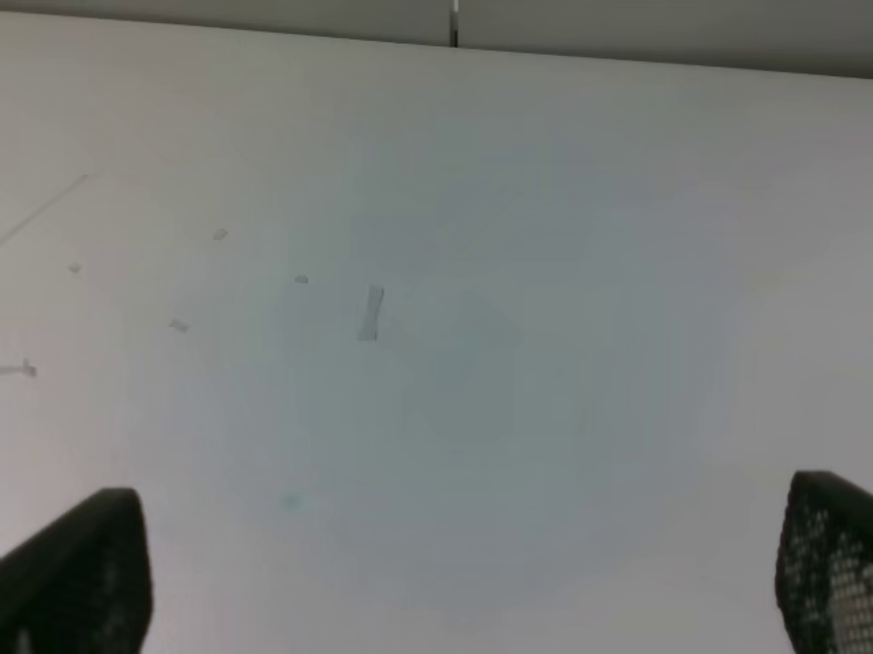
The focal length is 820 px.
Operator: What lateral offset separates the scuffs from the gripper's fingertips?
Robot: It comes to 4.1 centimeters to the left.
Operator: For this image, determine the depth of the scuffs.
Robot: Somewhere near 48.8 centimeters.
